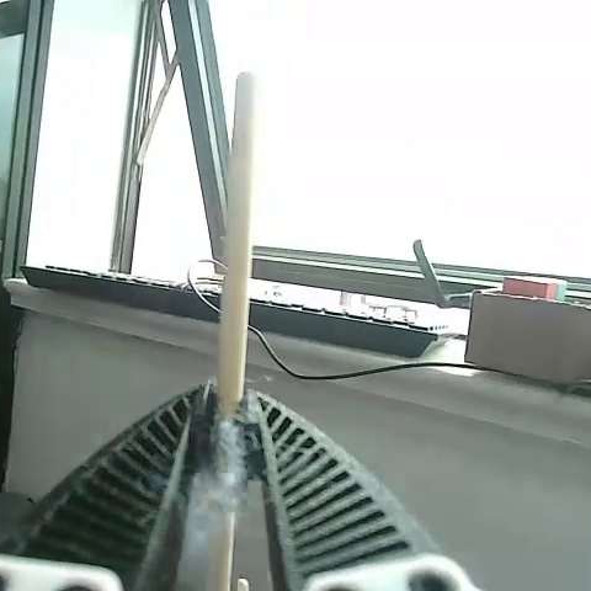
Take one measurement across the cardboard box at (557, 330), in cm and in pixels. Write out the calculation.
True size ≈ 4.9 cm
Edges: (551, 380), (562, 302)
Apparent size = sqrt((562 - 551)^2 + (380 - 302)^2) = 79 px
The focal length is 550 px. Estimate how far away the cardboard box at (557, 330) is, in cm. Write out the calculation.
Depth = focal length * true size / apparent size = 550 * 4.9 / 79 = 34.1 cm
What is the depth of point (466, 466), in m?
0.402
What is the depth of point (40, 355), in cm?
66.5
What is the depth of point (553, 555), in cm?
37.1
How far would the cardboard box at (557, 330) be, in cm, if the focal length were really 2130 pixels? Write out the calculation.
Depth = focal length * true size / apparent size = 2130 * 4.9 / 79 = 132.1 cm
